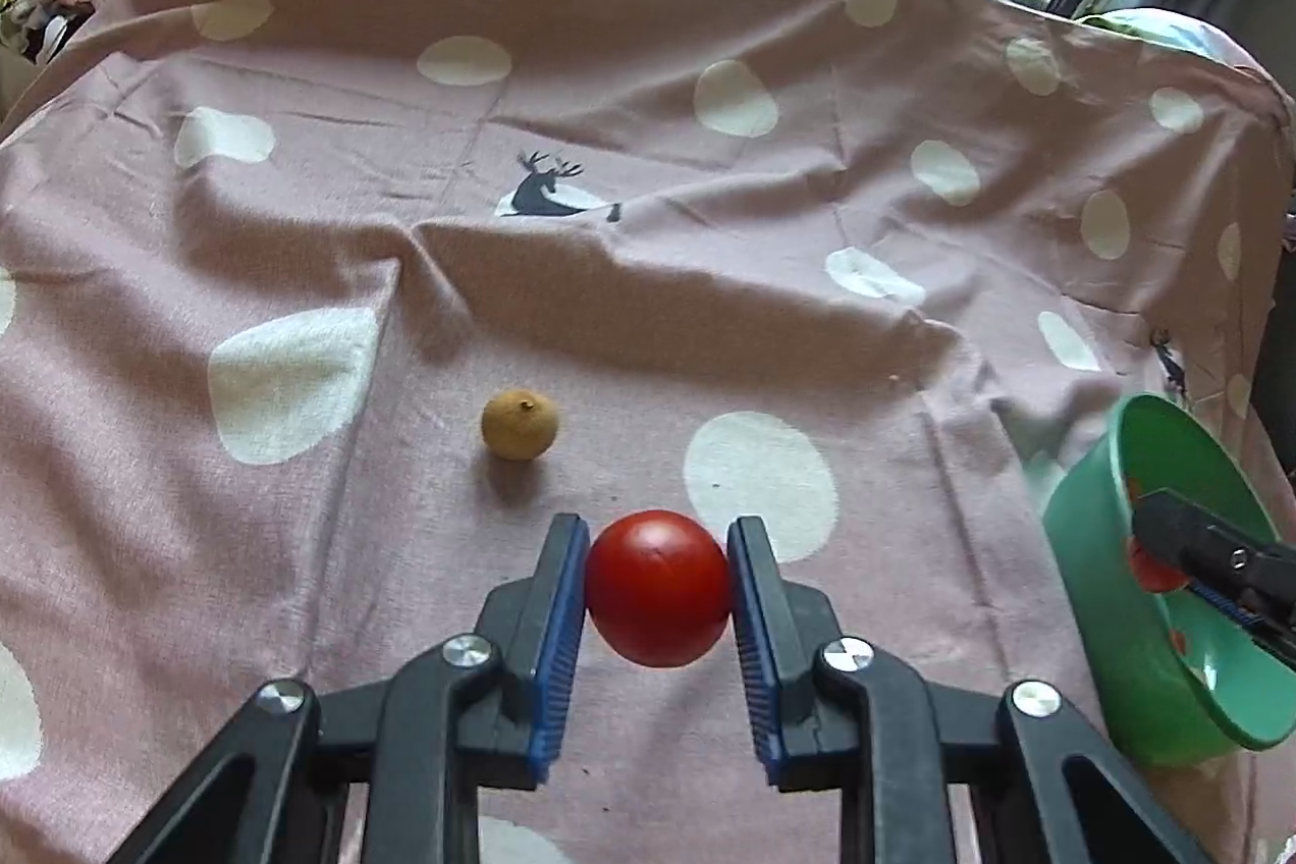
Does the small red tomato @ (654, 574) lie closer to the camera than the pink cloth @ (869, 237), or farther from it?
closer
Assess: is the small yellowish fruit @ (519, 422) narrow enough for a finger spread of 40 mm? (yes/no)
Yes
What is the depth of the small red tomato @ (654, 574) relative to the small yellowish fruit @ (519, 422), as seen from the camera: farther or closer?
closer
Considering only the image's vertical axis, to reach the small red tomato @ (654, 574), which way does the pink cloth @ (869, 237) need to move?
down
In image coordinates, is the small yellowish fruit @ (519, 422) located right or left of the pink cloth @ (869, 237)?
left
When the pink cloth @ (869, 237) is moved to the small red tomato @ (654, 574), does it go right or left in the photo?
left
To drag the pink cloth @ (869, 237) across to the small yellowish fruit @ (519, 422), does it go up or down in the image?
down
